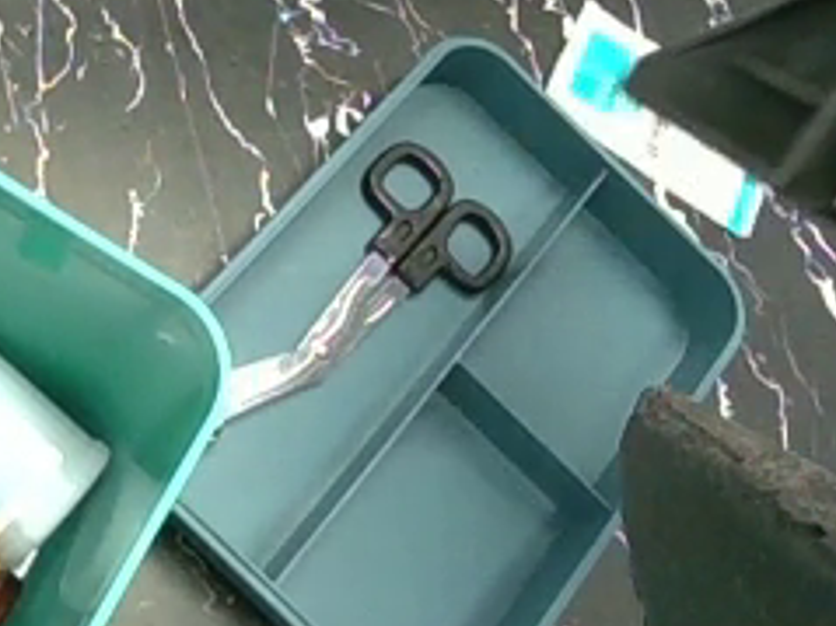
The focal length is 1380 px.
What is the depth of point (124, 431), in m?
0.39
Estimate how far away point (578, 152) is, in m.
0.52
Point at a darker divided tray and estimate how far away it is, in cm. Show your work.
Pixel: (445, 522)
Edge pixels: (268, 226), (607, 544)
Apparent size = √((607 − 268)² + (544 − 226)²) = 465 px
Real size ≈ 15.8 cm
Depth = focal length × real size ÷ apparent size = 1380 × 15.8 ÷ 465 = 46.9 cm
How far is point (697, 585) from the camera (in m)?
0.12
